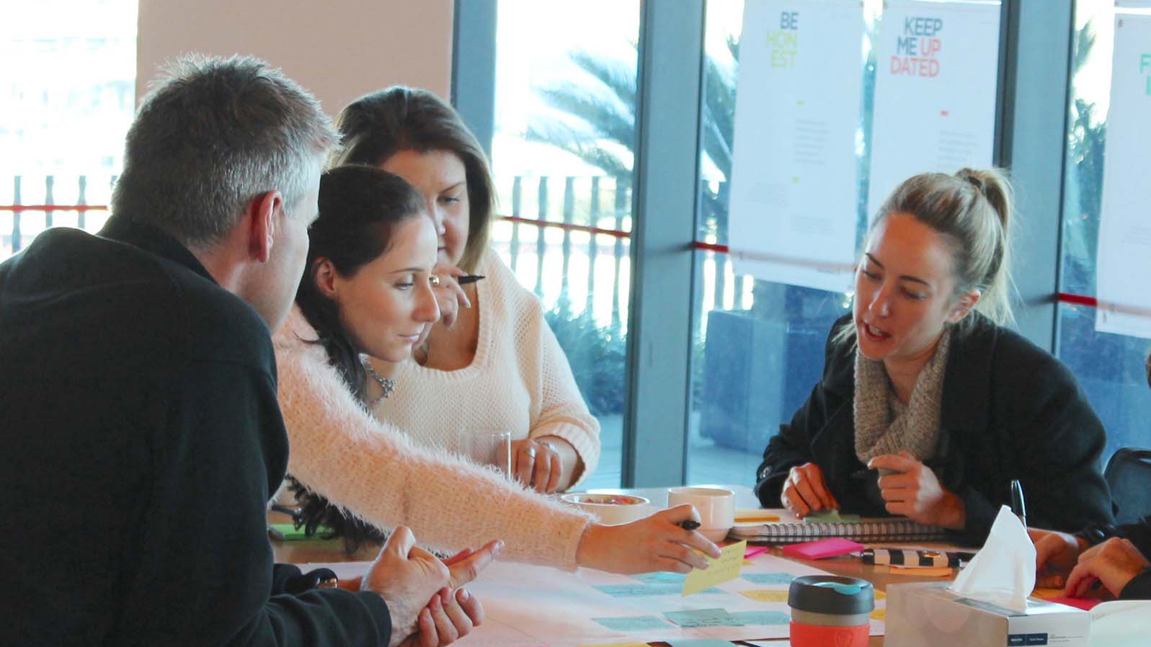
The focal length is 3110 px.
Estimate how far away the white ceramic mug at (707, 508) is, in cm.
498.2
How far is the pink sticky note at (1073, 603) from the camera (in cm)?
433.4
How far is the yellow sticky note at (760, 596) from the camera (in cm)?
426.8
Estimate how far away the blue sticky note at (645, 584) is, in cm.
429.9
